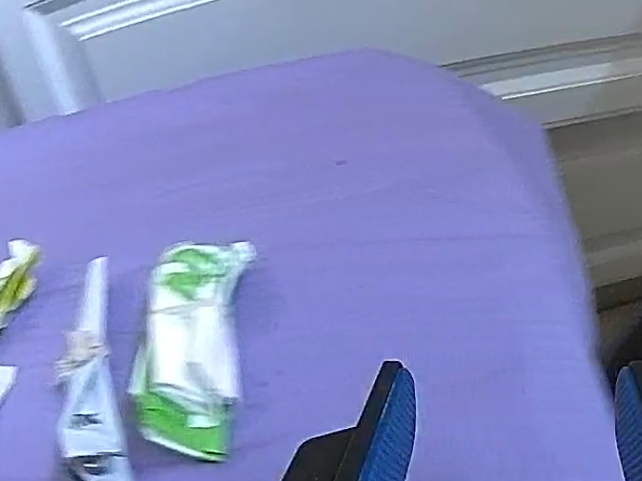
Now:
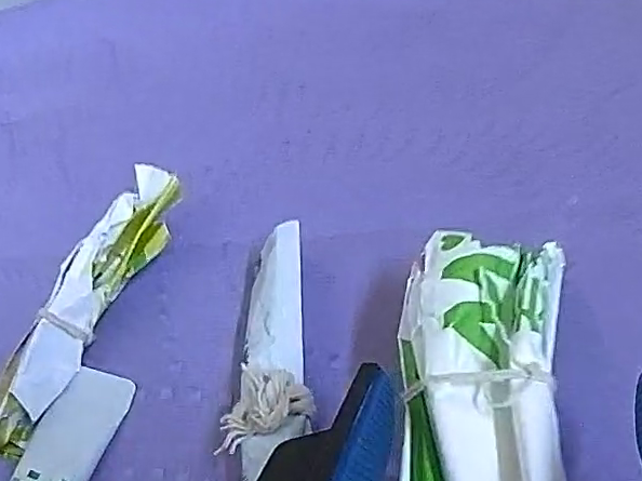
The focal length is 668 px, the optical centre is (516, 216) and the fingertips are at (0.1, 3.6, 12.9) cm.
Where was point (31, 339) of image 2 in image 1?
out of view
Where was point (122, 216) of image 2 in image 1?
[4, 273]
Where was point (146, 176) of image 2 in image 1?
[17, 247]
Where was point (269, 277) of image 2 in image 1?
[86, 293]
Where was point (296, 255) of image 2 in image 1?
[102, 278]
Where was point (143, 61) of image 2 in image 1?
[17, 185]
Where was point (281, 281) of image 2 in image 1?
[93, 291]
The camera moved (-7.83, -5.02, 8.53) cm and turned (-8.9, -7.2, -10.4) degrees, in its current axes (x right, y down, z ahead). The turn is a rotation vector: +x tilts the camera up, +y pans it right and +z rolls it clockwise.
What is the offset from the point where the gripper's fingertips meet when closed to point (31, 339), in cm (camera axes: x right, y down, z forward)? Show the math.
Same point in image 1: out of view, so can't triangulate
Depth by eye ≈ 13.7 cm
Right of the camera ≈ -12.5 cm
Down from the camera ≈ 3.2 cm
From the fingertips = (right, down, depth) - fingertips = (-12.5, 3.2, 13.7) - (0.1, 3.6, 12.9) = (-12.6, -0.4, 0.8) cm
Would closing now pinch that exact spot? no
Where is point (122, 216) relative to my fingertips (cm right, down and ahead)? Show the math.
Same point in image 1: (4, 273)
Lens distortion: too large to triangulate
Depth by eye ≈ 16.4 cm
Right of the camera ≈ -11.1 cm
Down from the camera ≈ 0.0 cm
From the fingertips = (right, down, depth) - fingertips = (-11.1, 0.0, 16.4) - (0.1, 3.6, 12.9) = (-11.2, -3.6, 3.5) cm
Would closing now pinch that exact spot? no
